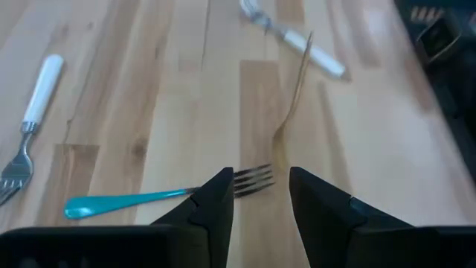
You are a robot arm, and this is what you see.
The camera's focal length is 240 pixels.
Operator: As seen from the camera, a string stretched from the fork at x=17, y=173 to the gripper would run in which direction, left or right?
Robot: right
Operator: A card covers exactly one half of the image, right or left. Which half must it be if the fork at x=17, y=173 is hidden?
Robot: left
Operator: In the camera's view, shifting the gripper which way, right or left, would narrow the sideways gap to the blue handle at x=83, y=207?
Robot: left
